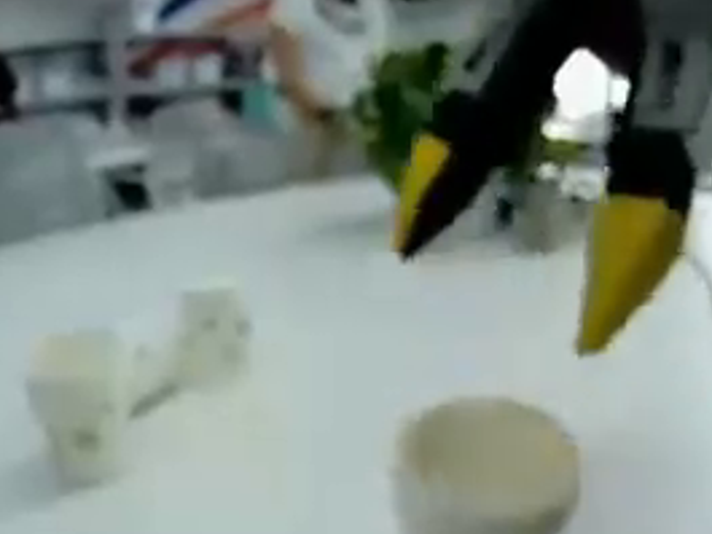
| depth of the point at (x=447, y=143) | 21.4 cm. |
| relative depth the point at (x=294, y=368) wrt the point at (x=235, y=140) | -251.8 cm. |
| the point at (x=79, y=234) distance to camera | 106.0 cm. |
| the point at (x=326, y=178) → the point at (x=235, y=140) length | 155.3 cm. |
